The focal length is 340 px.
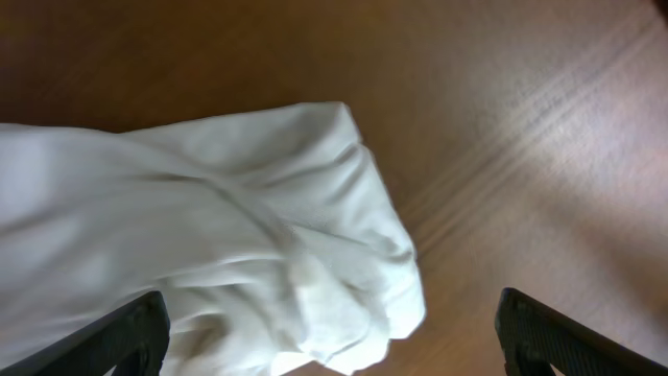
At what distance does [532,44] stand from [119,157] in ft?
0.82

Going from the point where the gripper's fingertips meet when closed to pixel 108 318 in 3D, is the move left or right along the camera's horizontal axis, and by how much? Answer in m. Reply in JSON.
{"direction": "left", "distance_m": 0.051}

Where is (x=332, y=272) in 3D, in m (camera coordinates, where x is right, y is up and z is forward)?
(-0.002, -0.048, 0.194)

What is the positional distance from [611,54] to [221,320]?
29.3 cm

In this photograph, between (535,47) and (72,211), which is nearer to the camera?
(72,211)

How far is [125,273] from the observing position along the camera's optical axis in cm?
17.2

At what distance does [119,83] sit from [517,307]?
207mm

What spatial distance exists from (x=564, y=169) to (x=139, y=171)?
26.7 cm

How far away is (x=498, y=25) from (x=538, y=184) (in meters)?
0.11

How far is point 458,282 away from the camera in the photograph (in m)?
0.24

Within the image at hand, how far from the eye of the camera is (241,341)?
7.08 inches

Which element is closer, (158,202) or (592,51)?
(158,202)

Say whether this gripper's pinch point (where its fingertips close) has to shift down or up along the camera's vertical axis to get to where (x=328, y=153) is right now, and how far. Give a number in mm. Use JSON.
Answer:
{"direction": "up", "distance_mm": 54}

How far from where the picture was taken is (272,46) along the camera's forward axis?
7.45 inches

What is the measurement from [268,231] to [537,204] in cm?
18.4

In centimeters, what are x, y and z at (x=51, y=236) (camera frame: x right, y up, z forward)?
(-14.1, -2.4, 16.6)

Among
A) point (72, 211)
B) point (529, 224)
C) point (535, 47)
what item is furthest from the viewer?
point (529, 224)

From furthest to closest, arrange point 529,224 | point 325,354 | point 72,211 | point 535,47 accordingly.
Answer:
point 529,224 → point 535,47 → point 325,354 → point 72,211

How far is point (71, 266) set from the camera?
16.9 centimetres

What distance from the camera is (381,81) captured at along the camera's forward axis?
0.20 meters

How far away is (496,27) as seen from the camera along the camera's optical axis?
0.21 metres

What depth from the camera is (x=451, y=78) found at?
0.683ft

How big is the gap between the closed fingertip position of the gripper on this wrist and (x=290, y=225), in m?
0.10

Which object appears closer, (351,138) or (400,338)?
(351,138)

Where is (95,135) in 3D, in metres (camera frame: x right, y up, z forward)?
(-0.120, 0.027, 0.167)

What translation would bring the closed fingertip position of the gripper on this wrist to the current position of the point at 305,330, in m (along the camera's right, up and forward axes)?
(-0.015, -0.044, 0.090)

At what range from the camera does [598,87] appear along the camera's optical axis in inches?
8.86
